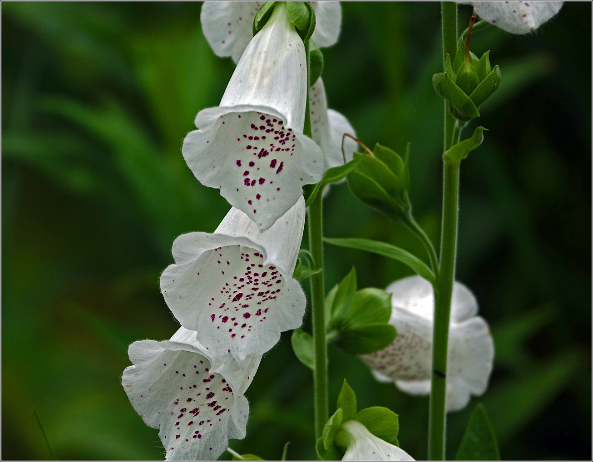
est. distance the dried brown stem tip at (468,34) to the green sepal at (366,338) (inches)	3.4
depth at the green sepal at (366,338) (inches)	10.8
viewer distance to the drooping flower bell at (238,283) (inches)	9.5
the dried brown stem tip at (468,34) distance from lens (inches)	9.6
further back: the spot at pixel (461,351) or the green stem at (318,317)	spot at pixel (461,351)
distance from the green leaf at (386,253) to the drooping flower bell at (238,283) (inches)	1.9
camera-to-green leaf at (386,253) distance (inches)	10.6
